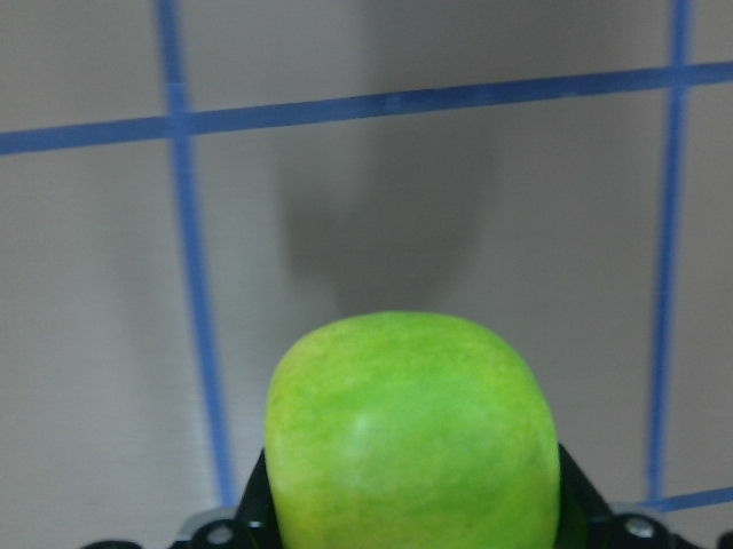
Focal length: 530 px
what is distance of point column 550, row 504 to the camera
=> Depth: 13.5 centimetres.
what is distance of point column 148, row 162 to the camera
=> Depth: 25.0 centimetres.
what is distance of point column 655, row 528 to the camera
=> Depth: 10.3 centimetres.
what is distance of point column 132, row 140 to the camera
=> Depth: 24.7 centimetres.
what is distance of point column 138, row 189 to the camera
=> Depth: 25.1 centimetres.
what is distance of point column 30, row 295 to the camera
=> Depth: 25.7 centimetres.
